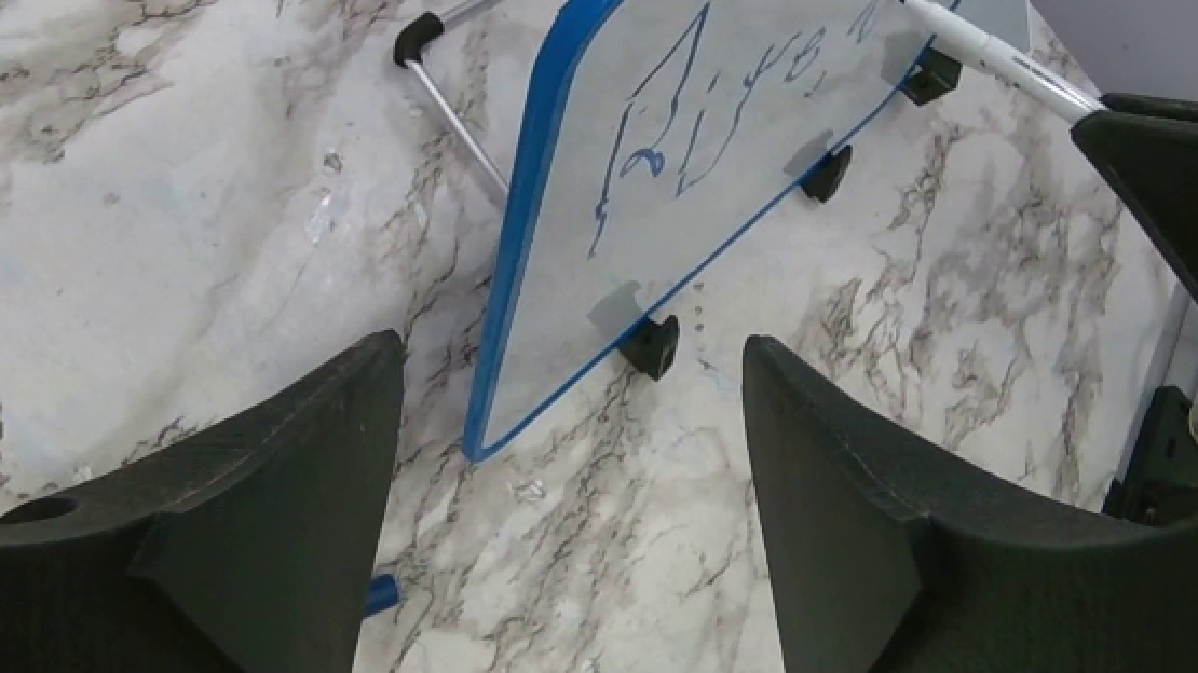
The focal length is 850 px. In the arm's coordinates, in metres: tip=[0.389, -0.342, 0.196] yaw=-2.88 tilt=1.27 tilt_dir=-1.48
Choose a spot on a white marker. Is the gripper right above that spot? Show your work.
White marker: at (974, 44)
Where the gripper would land: (356, 458)
Offset right in the picture ≈ 0.150 m
Offset up in the picture ≈ 0.121 m
Picture right, in the arm's axes = (cos(yaw), sin(yaw)) = (cos(-2.88), sin(-2.88)) = (-0.966, -0.259)
Picture up, in the arm's axes = (-sin(yaw), cos(yaw)) = (0.259, -0.966)
Move = offset right × picture right + offset up × picture up = 0.150 × (-0.966, -0.259) + 0.121 × (0.259, -0.966) = (-0.114, -0.156) m
Target = tip + move = (0.389, -0.342) + (-0.114, -0.156) = (0.275, -0.498) m
Distance to move = √((-0.114)² + (-0.156)²) = 0.193 m
Lined up (within 0.02 m)? 0.193 ≥ 0.02, so no
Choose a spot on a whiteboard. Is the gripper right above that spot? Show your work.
Whiteboard: at (734, 44)
Where the gripper would land: (356, 458)
Offset right in the picture ≈ 0.040 m
Offset up in the picture ≈ 0.075 m
Picture right, in the arm's axes = (cos(yaw), sin(yaw)) = (cos(-2.88), sin(-2.88)) = (-0.966, -0.259)
Picture up, in the arm's axes = (-sin(yaw), cos(yaw)) = (0.259, -0.966)
Move = offset right × picture right + offset up × picture up = 0.040 × (-0.966, -0.259) + 0.075 × (0.259, -0.966) = (-0.019, -0.083) m
Target = tip + move = (0.389, -0.342) + (-0.019, -0.083) = (0.370, -0.425) m
Distance to move = √((-0.019)² + (-0.083)²) = 0.085 m
Lined up (within 0.02 m)? 0.085 ≥ 0.02, so no
